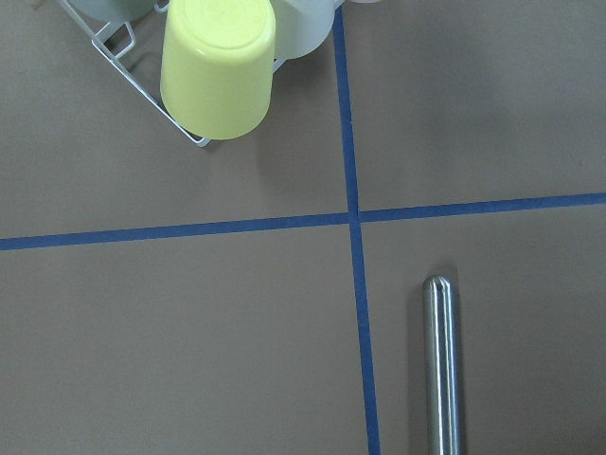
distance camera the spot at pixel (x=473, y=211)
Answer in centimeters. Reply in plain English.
In camera coordinates, the spot at pixel (x=473, y=211) has a depth of 38.5 cm.

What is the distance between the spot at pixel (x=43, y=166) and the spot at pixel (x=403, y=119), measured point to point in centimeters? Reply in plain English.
The actual distance between the spot at pixel (x=43, y=166) and the spot at pixel (x=403, y=119) is close to 31.9 cm.

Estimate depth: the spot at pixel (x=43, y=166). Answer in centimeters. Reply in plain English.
The camera sees the spot at pixel (x=43, y=166) at a depth of 38.4 cm.

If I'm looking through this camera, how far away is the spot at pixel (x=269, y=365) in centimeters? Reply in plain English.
In this image, the depth of the spot at pixel (x=269, y=365) is roughly 37.6 cm.

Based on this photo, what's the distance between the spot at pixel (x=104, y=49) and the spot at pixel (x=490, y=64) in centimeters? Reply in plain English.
Going straight from the spot at pixel (x=104, y=49) to the spot at pixel (x=490, y=64) covers 33.8 cm.

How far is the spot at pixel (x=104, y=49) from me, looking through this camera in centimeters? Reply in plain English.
In camera coordinates, the spot at pixel (x=104, y=49) has a depth of 37.7 cm.

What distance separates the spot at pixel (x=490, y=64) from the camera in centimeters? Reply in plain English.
The camera's distance to the spot at pixel (x=490, y=64) comes out to 39.3 cm.

